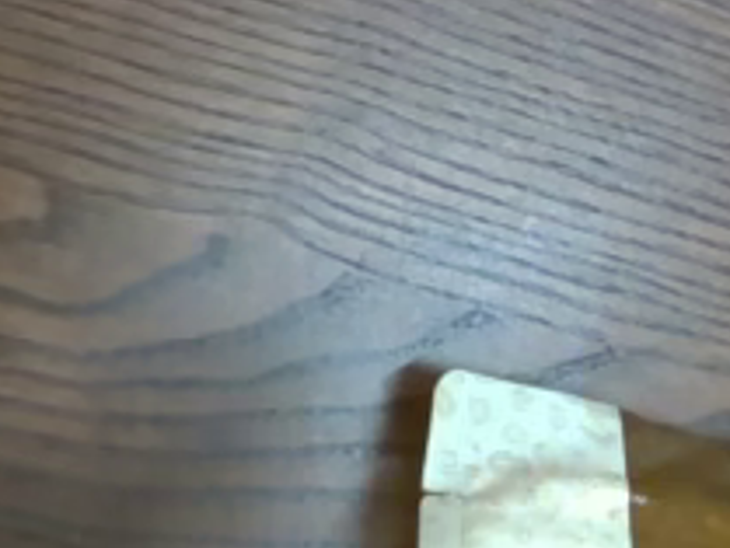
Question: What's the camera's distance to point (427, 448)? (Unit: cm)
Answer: 23.5cm, roughly.

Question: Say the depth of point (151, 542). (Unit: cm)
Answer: Looks like 24.7cm.

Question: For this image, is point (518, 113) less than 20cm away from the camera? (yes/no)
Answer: no

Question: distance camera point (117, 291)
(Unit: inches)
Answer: About 9.7in.

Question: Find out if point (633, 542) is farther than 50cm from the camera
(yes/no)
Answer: no

